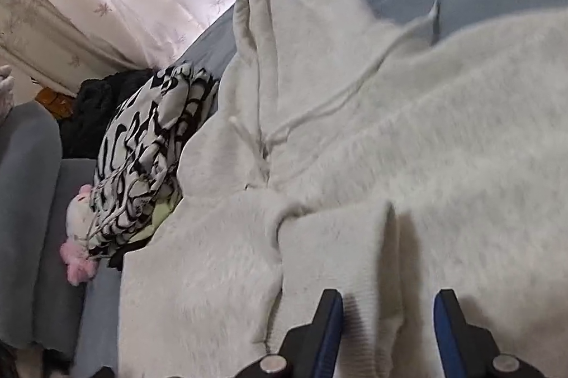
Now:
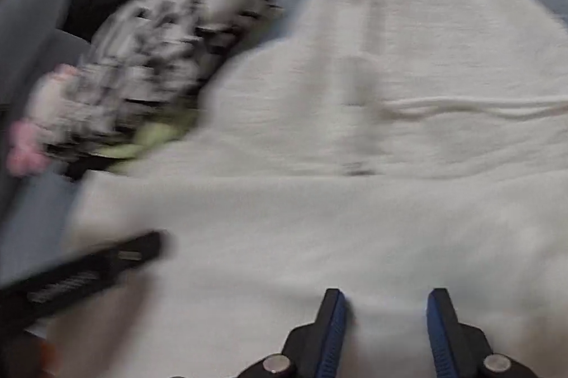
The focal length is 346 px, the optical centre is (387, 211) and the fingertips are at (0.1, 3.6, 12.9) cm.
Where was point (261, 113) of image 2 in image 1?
[203, 176]
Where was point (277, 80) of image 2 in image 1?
[208, 150]
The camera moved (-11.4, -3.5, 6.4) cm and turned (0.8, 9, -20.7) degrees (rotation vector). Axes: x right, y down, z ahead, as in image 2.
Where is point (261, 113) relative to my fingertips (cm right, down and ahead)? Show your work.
Match in image 1: (203, 176)
Lens distortion: too large to triangulate
Depth by eye ≈ 19.9 cm
Right of the camera ≈ -7.9 cm
Down from the camera ≈ -6.1 cm
Offset = (right, down, depth) − fingertips = (-7.9, -6.1, 19.9) − (0.1, 3.6, 12.9) = (-8.0, -9.7, 7.0) cm
Would the fingertips close on that exact spot? no
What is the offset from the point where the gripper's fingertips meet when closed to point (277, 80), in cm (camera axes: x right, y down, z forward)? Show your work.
Match in image 1: (208, 150)
Lens distortion: too large to triangulate
Depth by eye ≈ 21.2 cm
Right of the camera ≈ -7.5 cm
Down from the camera ≈ -8.8 cm
Offset = (right, down, depth) − fingertips = (-7.5, -8.8, 21.2) − (0.1, 3.6, 12.9) = (-7.6, -12.4, 8.3) cm
Would the fingertips close on that exact spot? no
